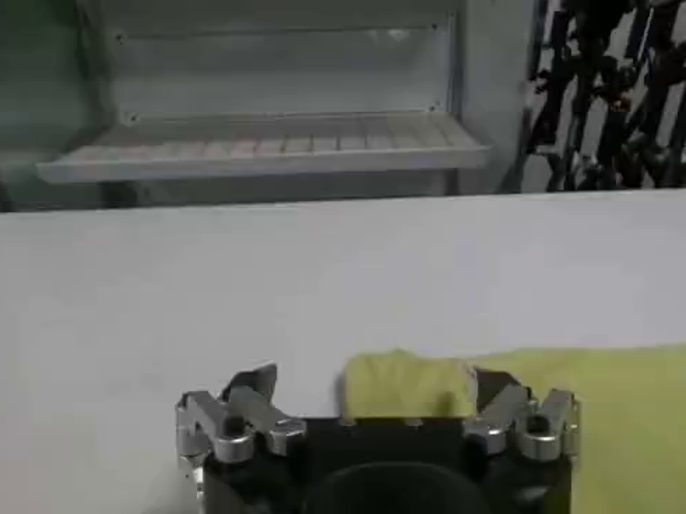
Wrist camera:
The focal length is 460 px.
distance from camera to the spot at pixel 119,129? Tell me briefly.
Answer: 46.5 in.
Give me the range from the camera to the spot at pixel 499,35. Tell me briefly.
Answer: About 34.5 in from the camera.
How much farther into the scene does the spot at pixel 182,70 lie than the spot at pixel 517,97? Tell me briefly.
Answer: Just about 15.3 in.
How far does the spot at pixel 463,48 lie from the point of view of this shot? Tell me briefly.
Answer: Roughly 44.1 in from the viewpoint.
